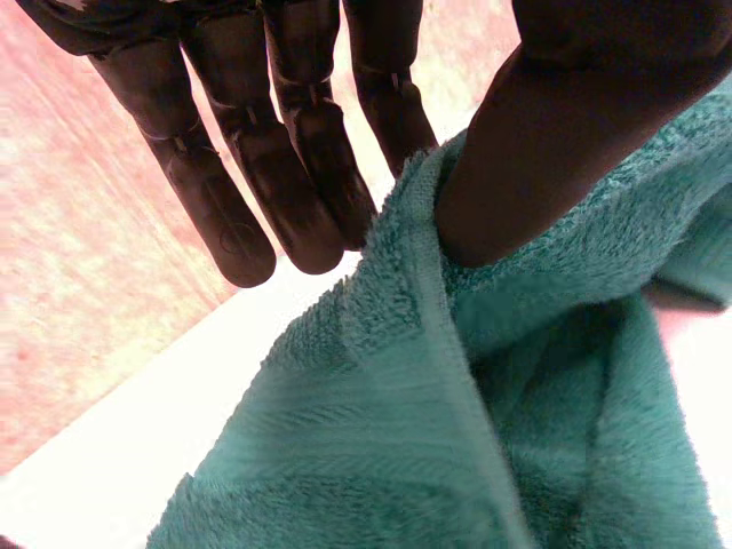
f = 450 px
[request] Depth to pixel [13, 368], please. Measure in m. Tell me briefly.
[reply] Roughly 0.508 meters.
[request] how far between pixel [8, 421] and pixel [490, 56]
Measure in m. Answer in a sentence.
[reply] My estimate is 1.013 meters.
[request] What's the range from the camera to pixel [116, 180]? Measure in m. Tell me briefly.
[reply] Somewhere near 0.559 meters.
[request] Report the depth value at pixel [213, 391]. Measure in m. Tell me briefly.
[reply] Depth: 0.404 meters.
